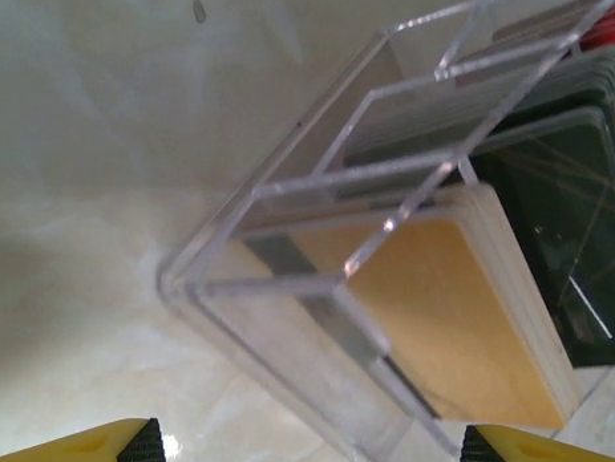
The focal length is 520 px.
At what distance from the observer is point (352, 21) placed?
0.141m

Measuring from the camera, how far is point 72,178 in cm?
10.4

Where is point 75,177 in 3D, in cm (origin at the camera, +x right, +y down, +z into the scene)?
(-4.6, -1.1, 10.5)

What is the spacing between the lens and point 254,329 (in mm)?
137

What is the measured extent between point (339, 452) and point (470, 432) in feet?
0.296

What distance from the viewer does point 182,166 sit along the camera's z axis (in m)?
0.118

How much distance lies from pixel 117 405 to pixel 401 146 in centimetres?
8.6

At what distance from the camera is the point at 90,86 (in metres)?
0.104

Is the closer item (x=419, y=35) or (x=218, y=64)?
(x=218, y=64)

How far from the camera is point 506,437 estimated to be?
0.264 feet

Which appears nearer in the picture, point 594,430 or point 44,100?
point 44,100

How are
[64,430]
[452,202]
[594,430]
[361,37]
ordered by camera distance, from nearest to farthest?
1. [452,202]
2. [64,430]
3. [361,37]
4. [594,430]

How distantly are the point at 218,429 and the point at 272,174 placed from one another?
0.068 meters

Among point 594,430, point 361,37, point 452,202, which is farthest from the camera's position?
point 594,430

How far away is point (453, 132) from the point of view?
0.337 ft

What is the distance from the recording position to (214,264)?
127 millimetres

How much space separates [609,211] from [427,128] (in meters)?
0.040

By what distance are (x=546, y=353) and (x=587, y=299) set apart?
0.053 feet

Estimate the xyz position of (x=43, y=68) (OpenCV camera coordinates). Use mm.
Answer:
(-49, -30, 98)

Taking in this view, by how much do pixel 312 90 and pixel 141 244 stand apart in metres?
0.059

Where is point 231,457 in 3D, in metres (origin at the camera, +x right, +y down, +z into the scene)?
(-0.021, 0.062, 0.140)

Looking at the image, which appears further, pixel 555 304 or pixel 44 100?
pixel 555 304

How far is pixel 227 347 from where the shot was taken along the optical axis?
133mm
